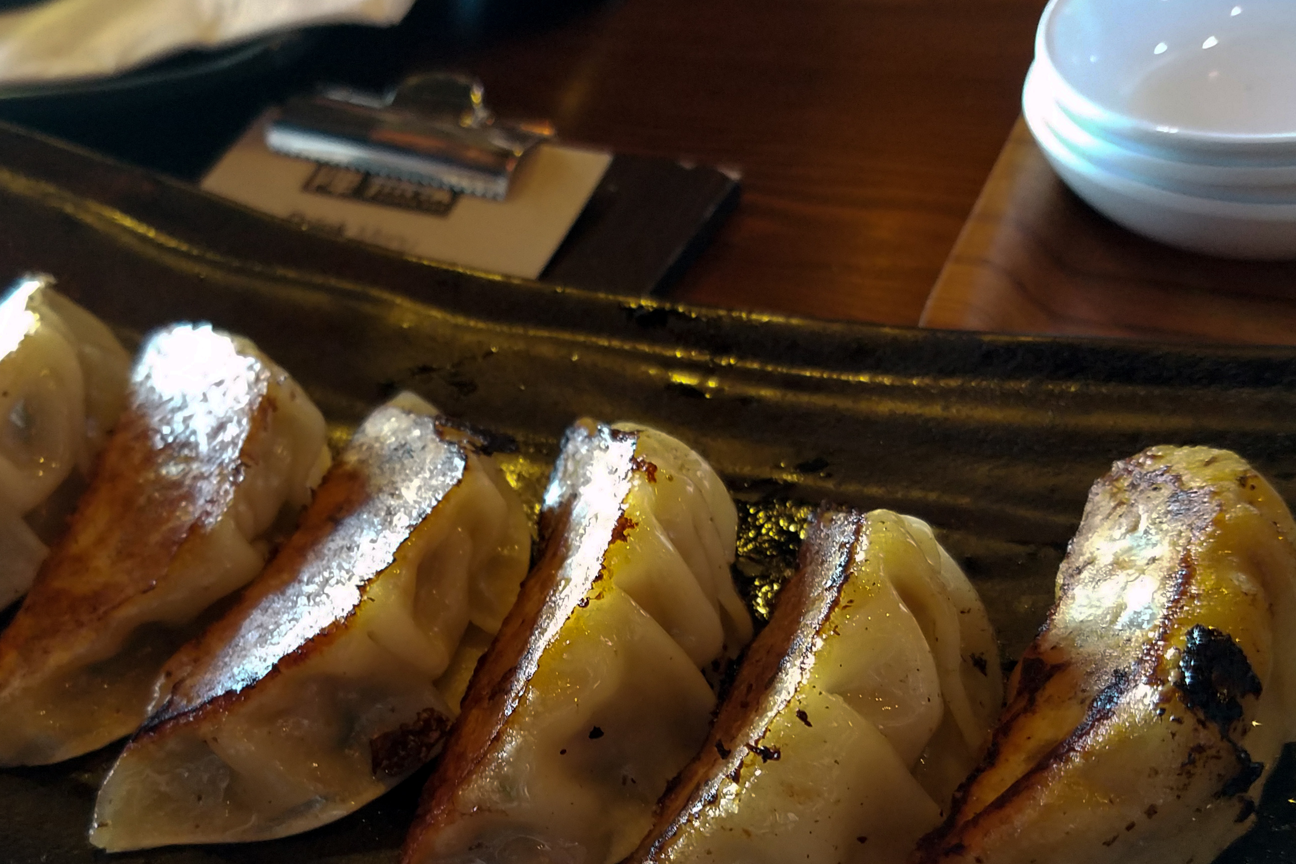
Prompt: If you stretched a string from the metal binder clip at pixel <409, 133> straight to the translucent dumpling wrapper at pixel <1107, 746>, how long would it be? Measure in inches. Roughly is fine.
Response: Roughly 9 inches in a straight line.

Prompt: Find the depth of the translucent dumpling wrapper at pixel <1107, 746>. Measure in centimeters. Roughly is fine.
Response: About 17 centimeters.

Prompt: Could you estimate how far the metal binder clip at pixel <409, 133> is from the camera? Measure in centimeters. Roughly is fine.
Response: Close to 33 centimeters.

